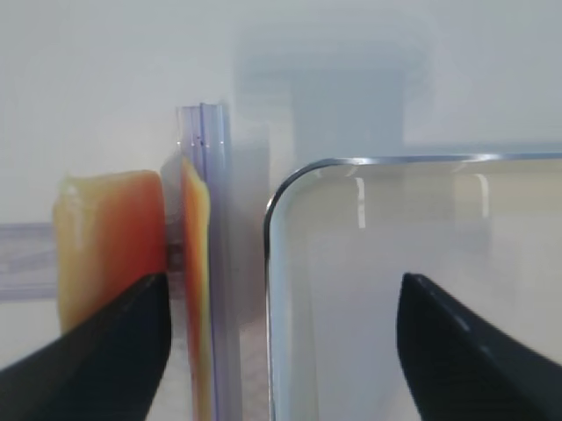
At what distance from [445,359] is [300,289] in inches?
4.72

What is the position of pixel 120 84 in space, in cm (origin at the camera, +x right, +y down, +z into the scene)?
(-6.9, -4.6, 18.6)

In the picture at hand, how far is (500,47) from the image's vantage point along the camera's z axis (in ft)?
0.633

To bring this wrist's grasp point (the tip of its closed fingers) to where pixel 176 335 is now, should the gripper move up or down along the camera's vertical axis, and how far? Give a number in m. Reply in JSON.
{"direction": "down", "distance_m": 0.041}

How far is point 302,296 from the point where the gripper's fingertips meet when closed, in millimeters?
90

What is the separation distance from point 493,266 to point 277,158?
0.117m

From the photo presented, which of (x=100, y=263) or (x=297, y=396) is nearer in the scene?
(x=100, y=263)

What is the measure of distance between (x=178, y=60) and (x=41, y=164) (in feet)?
0.247

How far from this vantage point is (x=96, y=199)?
0.108m

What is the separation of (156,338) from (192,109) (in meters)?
0.110

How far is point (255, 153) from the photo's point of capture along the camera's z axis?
194mm

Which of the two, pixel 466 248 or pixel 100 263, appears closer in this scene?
pixel 100 263

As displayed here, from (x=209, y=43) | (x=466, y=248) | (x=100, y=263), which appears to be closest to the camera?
(x=100, y=263)

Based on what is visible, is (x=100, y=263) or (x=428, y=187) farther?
(x=428, y=187)

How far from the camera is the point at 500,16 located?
0.191 meters

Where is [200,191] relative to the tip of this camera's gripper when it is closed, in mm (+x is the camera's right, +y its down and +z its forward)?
(-21, -28, -14)

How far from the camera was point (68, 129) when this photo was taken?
18.8cm

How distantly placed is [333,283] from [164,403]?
3.96 inches

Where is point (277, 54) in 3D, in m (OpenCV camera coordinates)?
(-0.002, -0.060, 0.188)

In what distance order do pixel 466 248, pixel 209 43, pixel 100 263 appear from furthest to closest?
pixel 466 248, pixel 209 43, pixel 100 263

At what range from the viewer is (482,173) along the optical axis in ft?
0.667

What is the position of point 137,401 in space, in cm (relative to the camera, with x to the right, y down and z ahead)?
(-3.2, 4.7, 9.6)

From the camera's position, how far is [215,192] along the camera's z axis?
0.194 m

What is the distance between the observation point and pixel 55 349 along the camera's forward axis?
79 millimetres

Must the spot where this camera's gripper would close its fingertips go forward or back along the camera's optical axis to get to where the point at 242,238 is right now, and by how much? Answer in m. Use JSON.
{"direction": "forward", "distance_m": 0.078}

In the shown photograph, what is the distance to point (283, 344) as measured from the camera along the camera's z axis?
0.207 metres

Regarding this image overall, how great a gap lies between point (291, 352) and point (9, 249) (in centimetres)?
13.8
